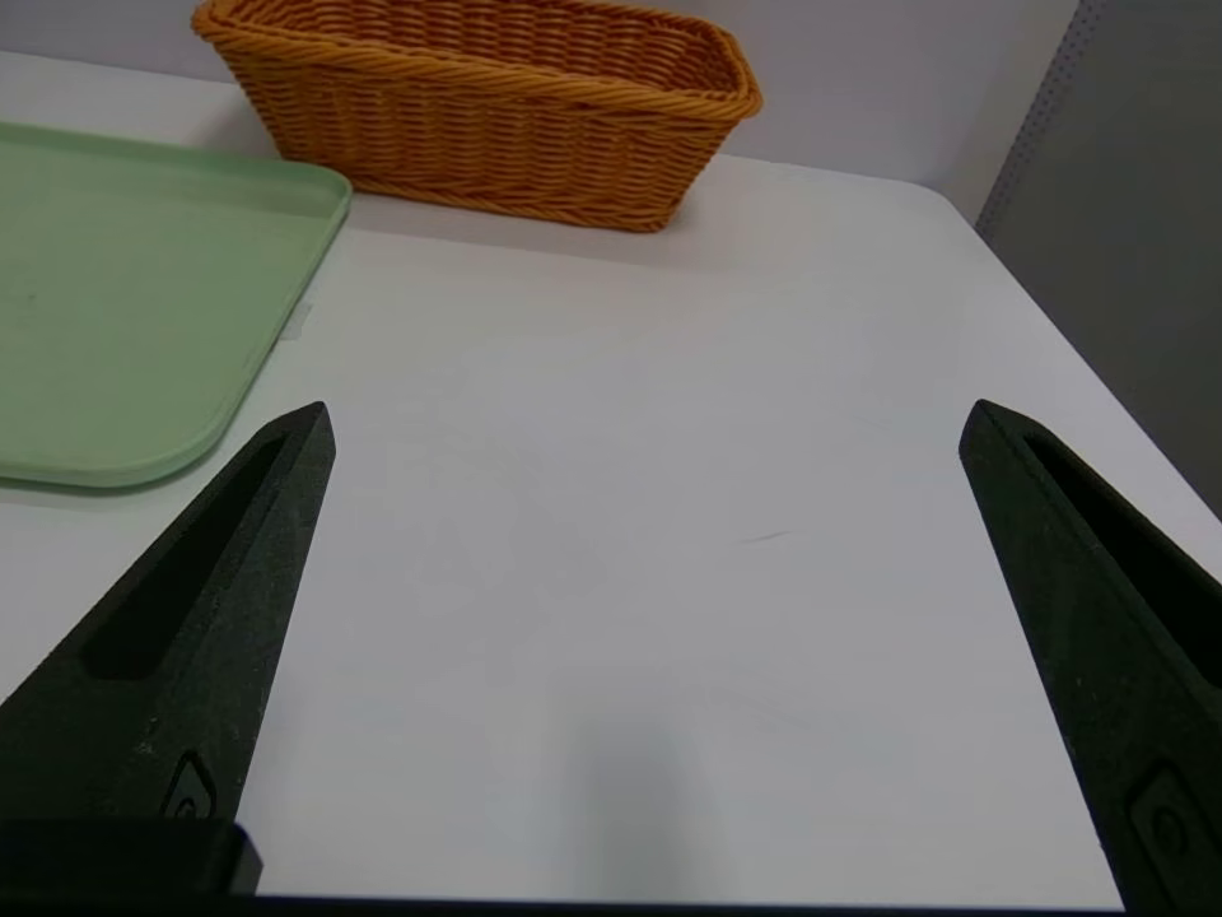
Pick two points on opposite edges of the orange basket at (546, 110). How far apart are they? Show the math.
True size: about 25.3 cm
Edges: (223, 58), (727, 134)
Apparent size = sqrt((727 - 223)^2 + (134 - 58)^2) = 510 px
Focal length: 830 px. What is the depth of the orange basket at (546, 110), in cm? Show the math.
Depth = focal length * true size / apparent size = 830 * 25.3 / 510 = 41.2 cm
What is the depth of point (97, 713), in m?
0.07
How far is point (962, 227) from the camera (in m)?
0.56
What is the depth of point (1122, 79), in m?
0.61
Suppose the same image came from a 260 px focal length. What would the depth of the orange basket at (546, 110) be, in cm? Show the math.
Depth = focal length * true size / apparent size = 260 * 25.3 / 510 = 12.9 cm
